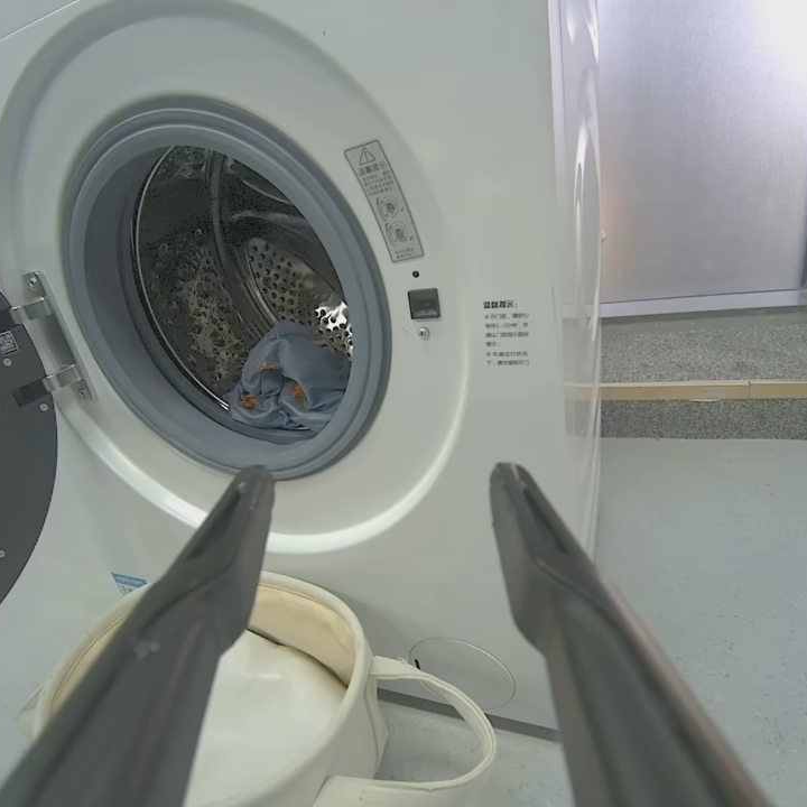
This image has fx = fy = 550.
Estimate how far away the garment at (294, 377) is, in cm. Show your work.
Real size ≈ 11.3 cm
Endpoints: (271, 429), (312, 338)
Size in pixels = √((312 − 271)² + (429 − 338)²) = 100 px
Depth = focal length × real size / size in pixels = 550 × 11.3 / 100 = 62.1 cm
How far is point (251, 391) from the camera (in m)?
0.605
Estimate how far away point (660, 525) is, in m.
0.841
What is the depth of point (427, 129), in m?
0.348
